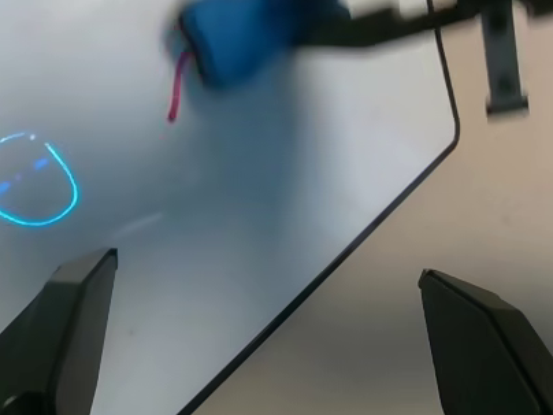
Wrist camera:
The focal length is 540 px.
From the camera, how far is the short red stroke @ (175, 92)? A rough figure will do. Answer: 22 centimetres
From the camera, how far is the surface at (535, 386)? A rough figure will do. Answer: 8 centimetres
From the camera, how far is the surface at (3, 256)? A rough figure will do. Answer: 17 centimetres
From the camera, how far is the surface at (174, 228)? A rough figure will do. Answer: 22 centimetres
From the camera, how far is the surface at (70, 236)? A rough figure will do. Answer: 19 centimetres
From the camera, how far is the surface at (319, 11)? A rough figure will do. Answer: 23 centimetres
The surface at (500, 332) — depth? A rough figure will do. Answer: 10 centimetres
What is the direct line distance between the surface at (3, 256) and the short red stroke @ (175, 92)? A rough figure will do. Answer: 9 centimetres
